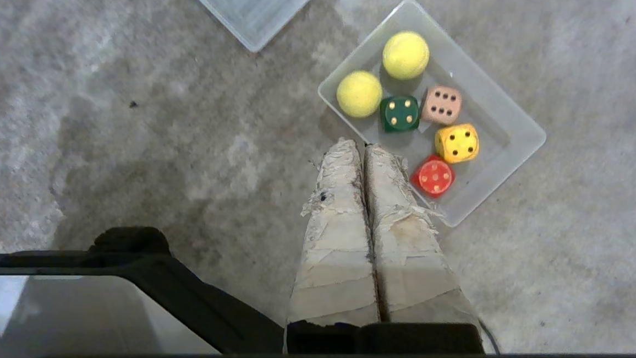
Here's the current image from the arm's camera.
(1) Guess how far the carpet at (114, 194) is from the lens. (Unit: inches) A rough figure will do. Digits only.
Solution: no carpet visible
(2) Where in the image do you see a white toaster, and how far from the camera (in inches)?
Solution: can't see any white toaster
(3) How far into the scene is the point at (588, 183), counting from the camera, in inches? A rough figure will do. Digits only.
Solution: 20
